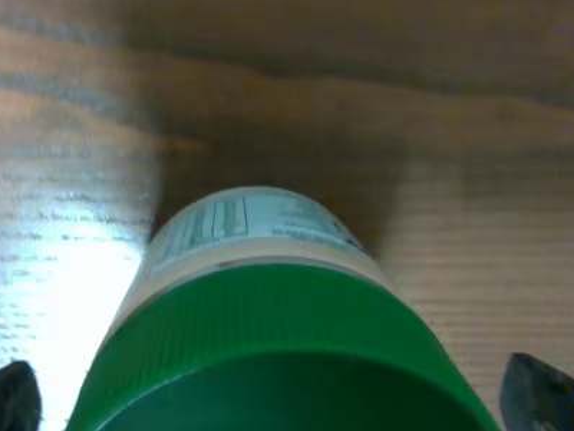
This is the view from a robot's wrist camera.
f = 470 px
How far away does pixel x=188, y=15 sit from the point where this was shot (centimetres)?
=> Somewhere near 11.8 centimetres.
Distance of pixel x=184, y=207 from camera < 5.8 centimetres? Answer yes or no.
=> no
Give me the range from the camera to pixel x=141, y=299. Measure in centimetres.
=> Roughly 7.6 centimetres.
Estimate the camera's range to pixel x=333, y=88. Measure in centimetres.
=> It's roughly 12.7 centimetres from the lens.
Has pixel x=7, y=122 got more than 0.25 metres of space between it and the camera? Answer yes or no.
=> no
